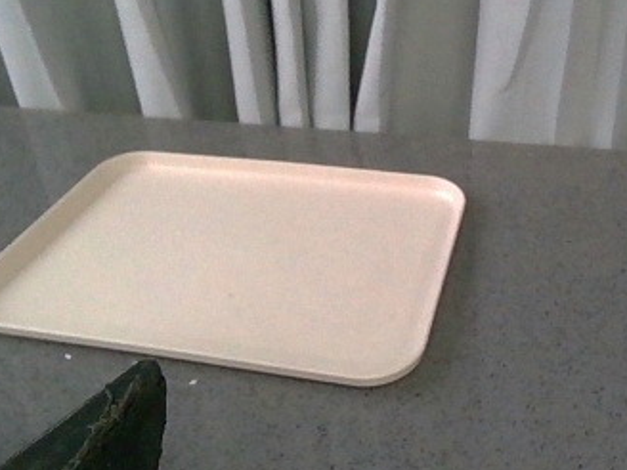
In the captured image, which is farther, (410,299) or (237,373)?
(410,299)

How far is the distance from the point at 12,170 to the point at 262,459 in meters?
0.42

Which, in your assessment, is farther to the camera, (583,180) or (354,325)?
(583,180)

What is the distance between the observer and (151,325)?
496 millimetres

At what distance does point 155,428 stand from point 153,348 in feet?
1.24

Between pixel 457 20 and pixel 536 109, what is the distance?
102mm

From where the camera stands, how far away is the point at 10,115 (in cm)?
80.8

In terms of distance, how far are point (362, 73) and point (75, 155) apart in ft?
0.88

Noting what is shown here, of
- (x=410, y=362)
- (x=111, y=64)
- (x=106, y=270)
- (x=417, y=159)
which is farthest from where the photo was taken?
(x=111, y=64)

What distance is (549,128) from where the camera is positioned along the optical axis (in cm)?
64.2

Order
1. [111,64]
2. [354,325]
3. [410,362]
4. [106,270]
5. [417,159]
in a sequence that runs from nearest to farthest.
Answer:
[410,362], [354,325], [106,270], [417,159], [111,64]

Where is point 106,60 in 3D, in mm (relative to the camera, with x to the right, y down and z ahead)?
(-200, -172, 774)

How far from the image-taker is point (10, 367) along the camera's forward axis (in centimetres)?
48.1

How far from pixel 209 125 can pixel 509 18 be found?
31.2 centimetres

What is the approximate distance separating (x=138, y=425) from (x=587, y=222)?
20.25 inches

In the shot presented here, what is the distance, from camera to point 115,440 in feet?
0.29

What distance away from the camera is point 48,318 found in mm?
514

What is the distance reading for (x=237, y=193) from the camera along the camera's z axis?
0.63 meters

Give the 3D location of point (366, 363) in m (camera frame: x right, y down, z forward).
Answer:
(0.032, 0.075, 0.448)

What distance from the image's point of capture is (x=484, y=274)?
0.51 m

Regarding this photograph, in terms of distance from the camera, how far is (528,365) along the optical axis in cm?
43.4

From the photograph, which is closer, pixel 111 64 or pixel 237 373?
pixel 237 373

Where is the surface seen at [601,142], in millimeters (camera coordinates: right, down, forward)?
(254, -82, 645)
